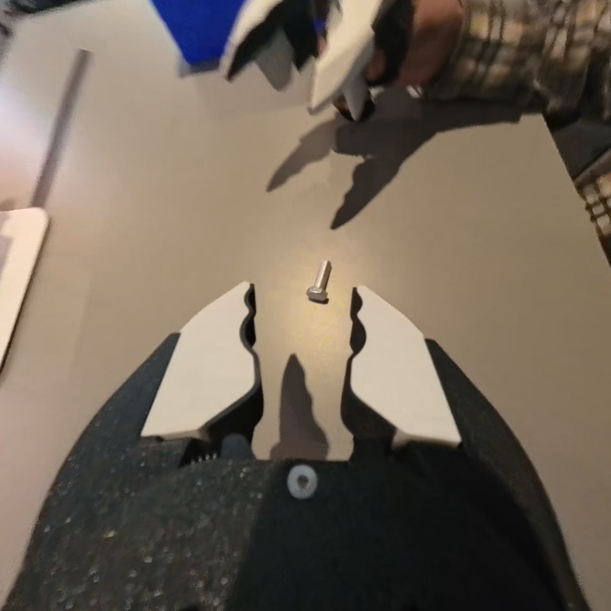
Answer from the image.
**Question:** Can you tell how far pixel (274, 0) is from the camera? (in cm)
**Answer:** ~18.1 centimeters.

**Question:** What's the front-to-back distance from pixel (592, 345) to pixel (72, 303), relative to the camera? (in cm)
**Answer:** ~7.9 centimeters.

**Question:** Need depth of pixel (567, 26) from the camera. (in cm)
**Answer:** ~22.4 centimeters.

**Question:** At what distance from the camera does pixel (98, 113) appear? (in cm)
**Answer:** ~36.3 centimeters.

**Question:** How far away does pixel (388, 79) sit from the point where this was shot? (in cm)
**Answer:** ~20.2 centimeters.

